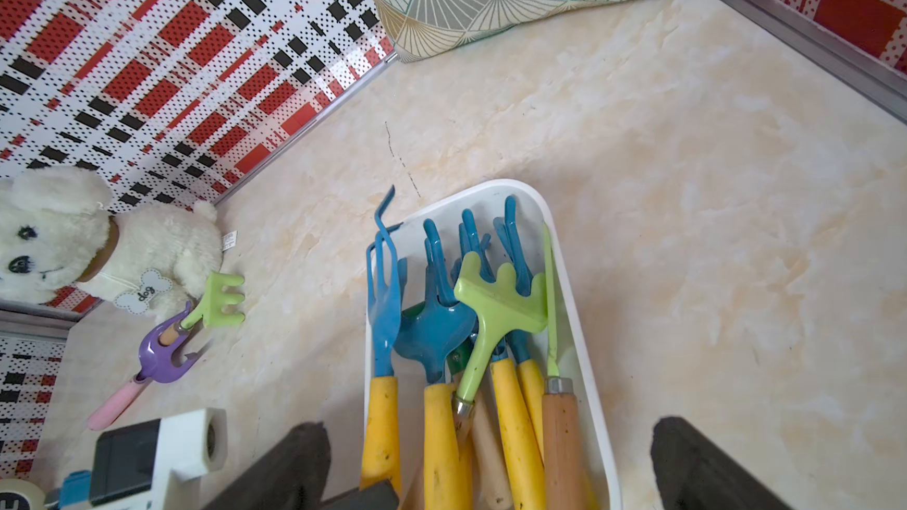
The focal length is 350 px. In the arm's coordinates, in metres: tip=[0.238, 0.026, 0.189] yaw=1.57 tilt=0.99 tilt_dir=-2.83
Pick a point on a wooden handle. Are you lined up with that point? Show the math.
Wooden handle: at (564, 459)
Going straight down, the gripper lands at: (587, 442)
Error right in the picture ~ -0.012 m
Error up in the picture ~ -0.008 m
Picture right, in the arm's axes = (cos(yaw), sin(yaw)) = (cos(1.57), sin(1.57)) = (0.001, 1.000)
Picture up, in the arm's axes = (-sin(yaw), cos(yaw)) = (-1.000, 0.001)
Move = error right * picture right + error up * picture up = -0.012 * (0.001, 1.000) + (-0.008) * (-1.000, 0.001) = (0.008, -0.012) m
Goal = tip + move = (0.238, 0.026) + (0.008, -0.012) = (0.246, 0.014) m
Distance to move = sqrt(0.008**2 + (-0.012)**2) = 0.014 m
Lined up (within 0.02 m)? 0.014 < 0.02, so yes
